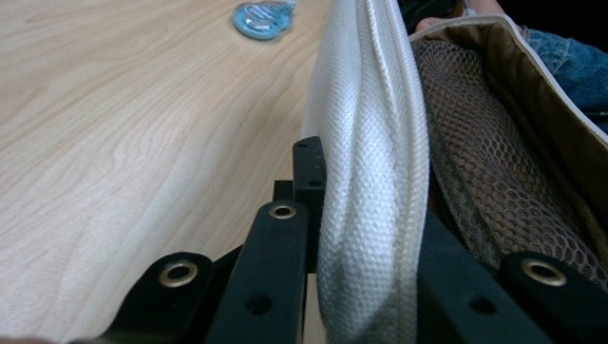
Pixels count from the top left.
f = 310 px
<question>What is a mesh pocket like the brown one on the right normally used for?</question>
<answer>Holding small items</answer>
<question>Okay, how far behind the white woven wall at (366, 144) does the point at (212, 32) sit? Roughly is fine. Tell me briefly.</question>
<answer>The point at (212, 32) is farther by 9 in.</answer>
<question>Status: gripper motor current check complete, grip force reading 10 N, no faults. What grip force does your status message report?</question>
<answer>The reported grip force is 10 N.</answer>
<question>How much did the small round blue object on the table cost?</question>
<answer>Can't tell from the photo</answer>
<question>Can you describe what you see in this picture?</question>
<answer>Your black gripper fingers are on either side of a white woven fabric edge of an open item with a brown mesh lining, above a light wood-grain surface with a small round blue object on it.</answer>
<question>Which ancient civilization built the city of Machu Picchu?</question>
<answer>Machu Picchu was built by the Inca.</answer>
